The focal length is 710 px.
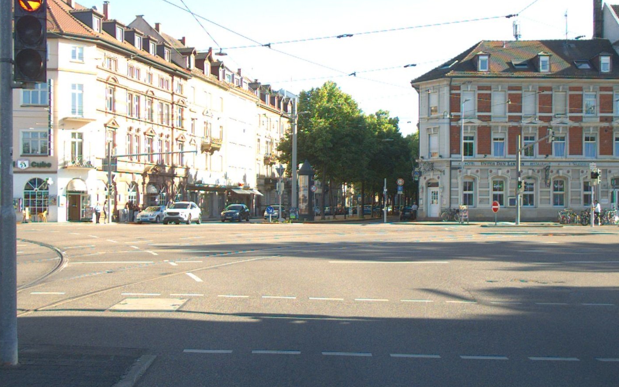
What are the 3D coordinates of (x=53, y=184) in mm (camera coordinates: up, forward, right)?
(660, 56871, -20599)

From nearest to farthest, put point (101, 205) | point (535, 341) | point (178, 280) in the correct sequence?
1. point (535, 341)
2. point (178, 280)
3. point (101, 205)

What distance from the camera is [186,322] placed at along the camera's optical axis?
8.38 metres

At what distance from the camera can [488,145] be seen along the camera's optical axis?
58176mm

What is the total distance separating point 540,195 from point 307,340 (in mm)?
54085

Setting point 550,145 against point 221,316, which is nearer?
point 221,316

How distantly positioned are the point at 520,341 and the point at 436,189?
52.0m

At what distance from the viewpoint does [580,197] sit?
2295 inches

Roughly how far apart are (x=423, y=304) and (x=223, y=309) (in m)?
2.94

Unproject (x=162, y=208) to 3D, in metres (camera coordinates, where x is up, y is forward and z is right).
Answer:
(-1.17, 59.25, -12.33)

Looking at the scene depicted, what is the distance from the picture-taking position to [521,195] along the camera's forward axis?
58130mm

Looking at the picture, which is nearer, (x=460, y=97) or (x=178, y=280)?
(x=178, y=280)

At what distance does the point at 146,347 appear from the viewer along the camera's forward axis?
7011 millimetres

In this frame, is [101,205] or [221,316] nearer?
[221,316]

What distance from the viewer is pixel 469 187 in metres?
58.5

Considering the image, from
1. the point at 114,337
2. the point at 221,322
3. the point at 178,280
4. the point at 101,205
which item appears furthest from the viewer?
the point at 101,205

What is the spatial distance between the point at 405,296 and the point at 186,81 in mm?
68128

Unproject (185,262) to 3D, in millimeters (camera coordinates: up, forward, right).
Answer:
(-1485, 15925, -2792)

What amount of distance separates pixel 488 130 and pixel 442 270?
45135mm

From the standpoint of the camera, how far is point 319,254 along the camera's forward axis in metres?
18.7

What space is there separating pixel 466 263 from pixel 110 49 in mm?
50785

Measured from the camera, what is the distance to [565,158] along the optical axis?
5802 centimetres

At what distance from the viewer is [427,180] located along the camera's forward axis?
59517 mm
